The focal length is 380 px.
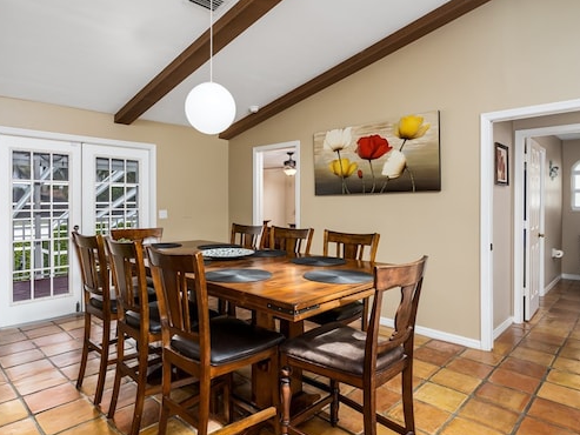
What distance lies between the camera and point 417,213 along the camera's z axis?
143 inches

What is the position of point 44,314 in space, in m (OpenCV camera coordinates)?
(-2.62, 1.04, 4.01)

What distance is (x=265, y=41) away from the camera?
344cm

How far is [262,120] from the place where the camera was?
16.3 feet

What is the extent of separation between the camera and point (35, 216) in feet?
12.9

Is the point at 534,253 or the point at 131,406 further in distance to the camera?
the point at 534,253

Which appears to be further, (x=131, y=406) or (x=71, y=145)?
(x=71, y=145)

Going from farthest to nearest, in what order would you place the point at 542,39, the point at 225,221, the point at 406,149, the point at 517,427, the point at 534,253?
the point at 225,221, the point at 534,253, the point at 406,149, the point at 542,39, the point at 517,427

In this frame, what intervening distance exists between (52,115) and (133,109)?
0.81 m

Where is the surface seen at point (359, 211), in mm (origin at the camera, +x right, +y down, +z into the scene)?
(739, -68, 4056)

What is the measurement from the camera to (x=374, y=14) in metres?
3.19

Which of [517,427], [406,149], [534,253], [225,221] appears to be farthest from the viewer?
[225,221]

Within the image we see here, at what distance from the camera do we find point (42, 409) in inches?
89.4

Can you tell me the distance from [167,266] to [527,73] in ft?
9.91

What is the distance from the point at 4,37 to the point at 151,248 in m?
2.45

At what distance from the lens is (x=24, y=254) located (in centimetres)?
388

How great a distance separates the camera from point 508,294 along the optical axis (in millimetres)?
3919

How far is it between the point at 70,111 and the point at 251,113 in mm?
2039

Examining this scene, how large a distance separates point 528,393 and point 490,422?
1.79ft

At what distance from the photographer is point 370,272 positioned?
220 centimetres

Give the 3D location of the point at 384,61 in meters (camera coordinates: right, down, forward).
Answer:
(0.93, -1.54, 3.79)

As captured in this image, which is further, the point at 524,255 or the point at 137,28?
the point at 524,255

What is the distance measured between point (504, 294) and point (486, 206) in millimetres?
1143
